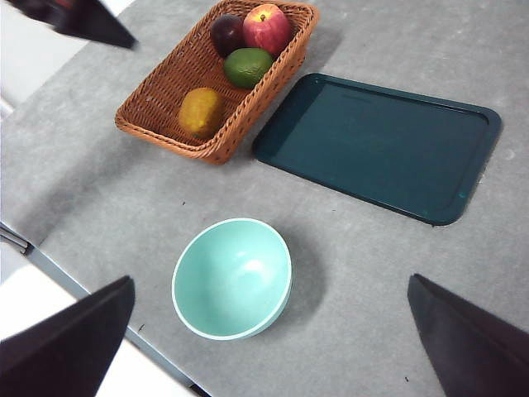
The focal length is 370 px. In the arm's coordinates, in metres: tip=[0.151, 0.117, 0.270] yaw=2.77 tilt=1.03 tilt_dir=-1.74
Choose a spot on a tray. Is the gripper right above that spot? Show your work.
Tray: at (377, 145)
Spot straight below the gripper: below the image
Error right in the image ≈ 0.056 m
Error up in the image ≈ 0.269 m
Image right, in the arm's axes = (cos(yaw), sin(yaw)) = (cos(2.77), sin(2.77)) = (-0.932, 0.363)
Image up, in the arm's axes = (-sin(yaw), cos(yaw)) = (-0.363, -0.932)
Move = error right · image right + error up · image up = 0.056 · (-0.932, 0.363) + 0.269 · (-0.363, -0.932) = (-0.150, -0.230) m
Goal = tip + move = (0.151, 0.117) + (-0.150, -0.230) = (0.001, -0.113) m
Distance to move = √((-0.150)² + (-0.230)²) = 0.275 m
Lined up (within 0.02 m)? 0.275 ≥ 0.02, so no
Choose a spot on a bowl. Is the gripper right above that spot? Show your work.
Bowl: at (231, 278)
Spot straight below the gripper: below the image
Error right in the image ≈ -0.123 m
Error up in the image ≈ 0.121 m
Image right, in the arm's axes = (cos(yaw), sin(yaw)) = (cos(2.77), sin(2.77)) = (-0.932, 0.363)
Image up, in the arm's axes = (-sin(yaw), cos(yaw)) = (-0.363, -0.932)
Move = error right · image right + error up · image up = -0.123 · (-0.932, 0.363) + 0.121 · (-0.363, -0.932) = (0.071, -0.157) m
Goal = tip + move = (0.151, 0.117) + (0.071, -0.157) = (0.222, -0.040) m
Distance to move = √(0.071² + (-0.157)²) = 0.172 m
Lined up (within 0.02 m)? 0.172 ≥ 0.02, so no
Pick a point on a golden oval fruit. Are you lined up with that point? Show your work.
Golden oval fruit: at (202, 112)
Spot straight below the gripper: below the image
Error right in the image ≈ -0.159 m
Error up in the image ≈ 0.339 m
Image right, in the arm's axes = (cos(yaw), sin(yaw)) = (cos(2.77), sin(2.77)) = (-0.932, 0.363)
Image up, in the arm's axes = (-sin(yaw), cos(yaw)) = (-0.363, -0.932)
Move = error right · image right + error up · image up = -0.159 · (-0.932, 0.363) + 0.339 · (-0.363, -0.932) = (0.025, -0.374) m
Goal = tip + move = (0.151, 0.117) + (0.025, -0.374) = (0.176, -0.257) m
Distance to move = √(0.025² + (-0.374)²) = 0.375 m
Lined up (within 0.02 m)? 0.375 ≥ 0.02, so no
